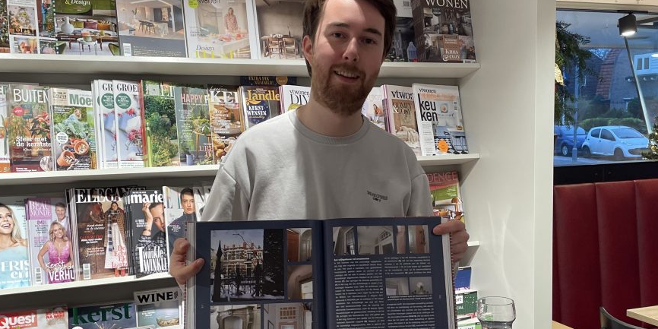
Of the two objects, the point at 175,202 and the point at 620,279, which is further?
the point at 620,279

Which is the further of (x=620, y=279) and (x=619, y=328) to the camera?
(x=620, y=279)

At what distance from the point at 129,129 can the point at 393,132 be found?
1.10 meters

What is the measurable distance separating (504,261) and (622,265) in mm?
1086

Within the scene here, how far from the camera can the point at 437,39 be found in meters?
2.79

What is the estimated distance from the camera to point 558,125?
5833 millimetres

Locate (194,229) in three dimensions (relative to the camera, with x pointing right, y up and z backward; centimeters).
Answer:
(-24, -12, -111)

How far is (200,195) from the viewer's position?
252 cm

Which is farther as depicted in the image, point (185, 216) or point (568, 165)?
point (568, 165)

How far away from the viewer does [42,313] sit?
7.74ft

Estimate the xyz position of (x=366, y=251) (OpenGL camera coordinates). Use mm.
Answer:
(69, -160, -1103)

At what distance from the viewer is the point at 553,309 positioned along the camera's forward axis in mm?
3234

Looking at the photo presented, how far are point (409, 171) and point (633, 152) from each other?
5917 millimetres

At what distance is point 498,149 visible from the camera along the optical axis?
274 centimetres

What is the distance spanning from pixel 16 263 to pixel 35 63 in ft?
2.40

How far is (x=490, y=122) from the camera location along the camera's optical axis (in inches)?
110

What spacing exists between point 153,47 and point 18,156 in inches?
25.0

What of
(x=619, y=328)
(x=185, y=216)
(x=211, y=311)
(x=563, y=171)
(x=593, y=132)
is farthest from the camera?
(x=593, y=132)

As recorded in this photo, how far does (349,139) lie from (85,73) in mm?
1456

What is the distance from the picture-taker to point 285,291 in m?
1.09

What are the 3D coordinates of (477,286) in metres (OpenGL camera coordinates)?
(0.73, -0.60, -2.94)

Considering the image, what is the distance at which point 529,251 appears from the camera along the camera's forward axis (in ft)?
8.42

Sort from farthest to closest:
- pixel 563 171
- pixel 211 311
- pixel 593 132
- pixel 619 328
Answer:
1. pixel 593 132
2. pixel 563 171
3. pixel 619 328
4. pixel 211 311
